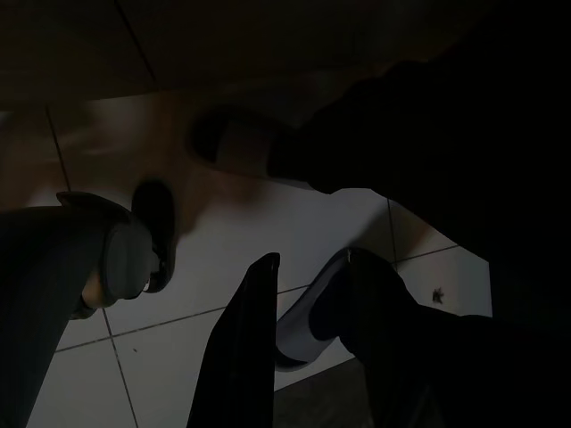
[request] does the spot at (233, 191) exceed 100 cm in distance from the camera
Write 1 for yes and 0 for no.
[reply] 0
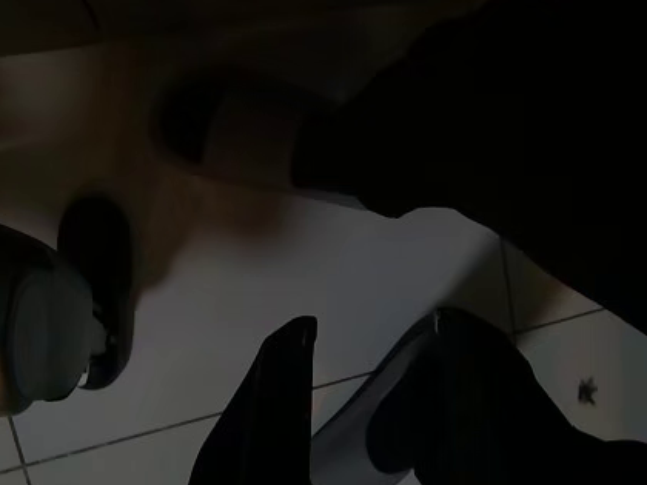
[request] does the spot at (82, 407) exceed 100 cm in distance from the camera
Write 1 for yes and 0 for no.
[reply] 0
